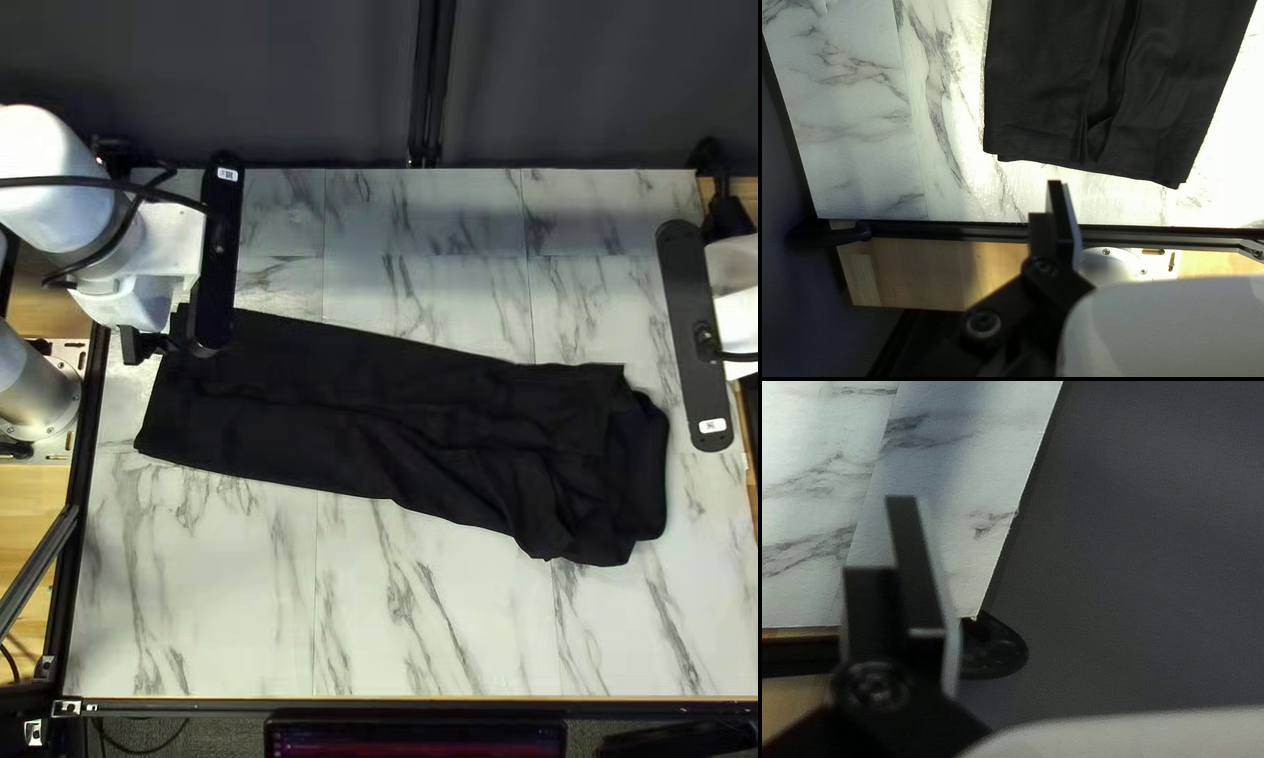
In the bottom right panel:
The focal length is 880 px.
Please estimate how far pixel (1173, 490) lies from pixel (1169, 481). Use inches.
0.3in.

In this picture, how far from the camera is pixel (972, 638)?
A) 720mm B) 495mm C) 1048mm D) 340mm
A

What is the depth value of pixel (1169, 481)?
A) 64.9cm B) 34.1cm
A

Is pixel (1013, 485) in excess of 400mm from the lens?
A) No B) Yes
B

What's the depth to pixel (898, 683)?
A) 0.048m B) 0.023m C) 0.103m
C

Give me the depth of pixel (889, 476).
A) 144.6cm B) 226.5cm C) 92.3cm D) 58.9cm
D

